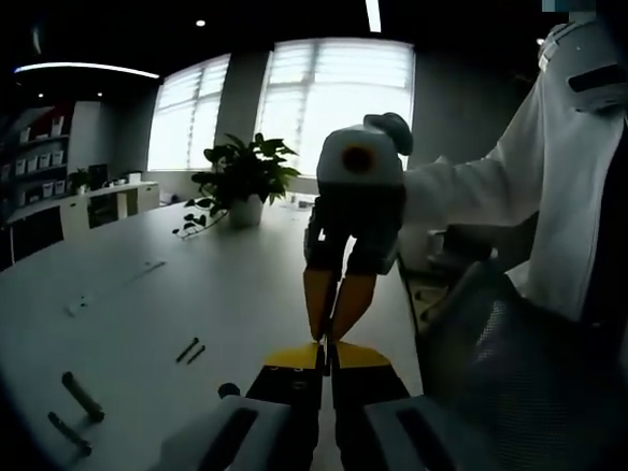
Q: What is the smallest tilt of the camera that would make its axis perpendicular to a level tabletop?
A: 73 degrees
